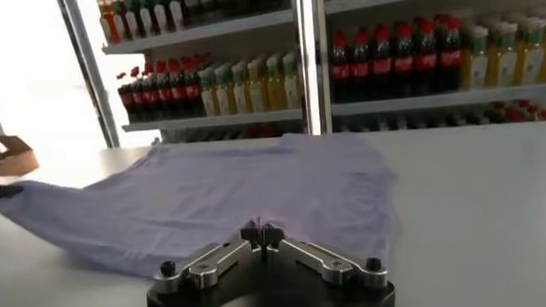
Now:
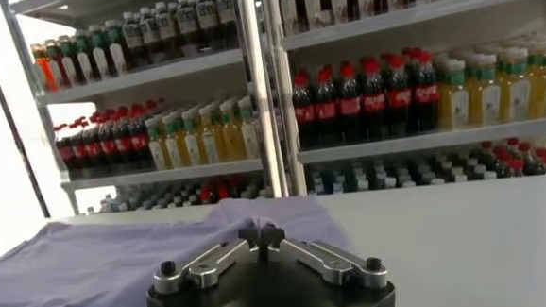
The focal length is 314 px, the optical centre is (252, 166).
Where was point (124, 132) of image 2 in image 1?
[179, 82]
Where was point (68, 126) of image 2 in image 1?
[129, 74]
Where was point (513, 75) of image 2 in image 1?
[530, 43]
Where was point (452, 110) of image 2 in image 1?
[471, 73]
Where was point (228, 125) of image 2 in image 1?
[272, 78]
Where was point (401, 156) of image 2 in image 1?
[424, 112]
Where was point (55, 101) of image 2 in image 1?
[117, 52]
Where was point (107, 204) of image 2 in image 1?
[158, 145]
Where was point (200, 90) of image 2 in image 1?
[243, 45]
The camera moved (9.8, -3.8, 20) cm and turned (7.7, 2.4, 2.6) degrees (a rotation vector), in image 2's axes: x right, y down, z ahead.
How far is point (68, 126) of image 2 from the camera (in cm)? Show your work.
Match in image 1: (129, 74)
Lens distortion: small
Without the rotation = (129, 74) rotated by (-7.7, -2.4, -2.6) degrees = (114, 123)
Parallax in x = 114 − 68 = 46 px
Pixels from centre = 114 − 252 = -138 px
Depth = (focal length × move right − pixels from centre × move ahead) / parallax = (314 × 9.8 − (-138) × 20) / 46 = (3077.2 − (-2760)) / 46 = 5837.2 / 46 = 126.9 cm
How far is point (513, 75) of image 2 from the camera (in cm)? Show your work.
Match in image 1: (530, 43)
Lens distortion: small
Without the rotation = (530, 43) rotated by (-7.7, -2.4, -2.6) degrees = (492, 82)
Parallax in x = 492 − 513 = -21 px
Pixels from centre = 492 − 252 = 240 px
Depth = (focal length × move right − pixels from centre × move ahead) / parallax = (314 × 9.8 − 240 × 20) / (-21) = (3077.2 − 4800) / (-21) = -1722.8 / (-21) = 82.0 cm
